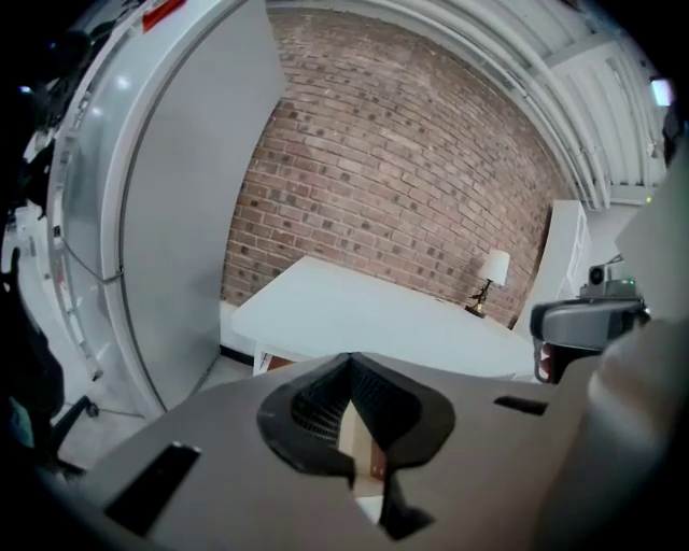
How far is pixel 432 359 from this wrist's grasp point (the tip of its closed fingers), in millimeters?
249

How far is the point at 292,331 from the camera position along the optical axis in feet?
0.736

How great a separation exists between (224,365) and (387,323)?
1003mm

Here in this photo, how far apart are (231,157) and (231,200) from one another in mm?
184

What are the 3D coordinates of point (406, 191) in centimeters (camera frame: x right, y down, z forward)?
(29.9, -41.5, 72.9)

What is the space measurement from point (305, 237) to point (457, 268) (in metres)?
0.878

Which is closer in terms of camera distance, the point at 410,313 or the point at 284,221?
the point at 410,313

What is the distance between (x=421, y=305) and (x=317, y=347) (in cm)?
54.4

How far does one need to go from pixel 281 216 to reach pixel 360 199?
0.380 m

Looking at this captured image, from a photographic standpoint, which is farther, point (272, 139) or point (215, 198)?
point (272, 139)

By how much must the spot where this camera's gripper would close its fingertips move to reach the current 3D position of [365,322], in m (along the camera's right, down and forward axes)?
(0.034, 0.051, 0.232)

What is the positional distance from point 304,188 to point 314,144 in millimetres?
224

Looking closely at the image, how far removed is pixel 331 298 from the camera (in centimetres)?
39.8

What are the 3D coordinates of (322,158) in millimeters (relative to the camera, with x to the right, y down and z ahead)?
(-111, -539, 659)

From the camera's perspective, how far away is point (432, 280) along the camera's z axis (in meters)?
0.867

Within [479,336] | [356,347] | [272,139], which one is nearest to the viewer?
[356,347]

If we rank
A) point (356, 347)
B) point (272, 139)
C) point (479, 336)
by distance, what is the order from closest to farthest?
point (356, 347) < point (479, 336) < point (272, 139)

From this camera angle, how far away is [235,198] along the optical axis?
0.595 metres

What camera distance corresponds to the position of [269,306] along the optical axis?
26.1cm

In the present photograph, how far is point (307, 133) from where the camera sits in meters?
0.617

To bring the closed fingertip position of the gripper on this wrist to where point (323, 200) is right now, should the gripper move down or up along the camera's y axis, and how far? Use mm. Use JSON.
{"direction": "up", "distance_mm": 396}

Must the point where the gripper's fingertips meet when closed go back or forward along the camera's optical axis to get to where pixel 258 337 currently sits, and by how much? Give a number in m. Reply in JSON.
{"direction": "forward", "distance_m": 0.080}

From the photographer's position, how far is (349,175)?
0.691 metres

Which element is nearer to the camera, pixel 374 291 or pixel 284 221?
pixel 374 291

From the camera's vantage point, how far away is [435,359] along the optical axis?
10.74 inches

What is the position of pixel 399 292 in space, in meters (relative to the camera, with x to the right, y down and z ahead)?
(0.247, 0.083, 0.725)

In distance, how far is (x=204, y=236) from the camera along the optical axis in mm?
479
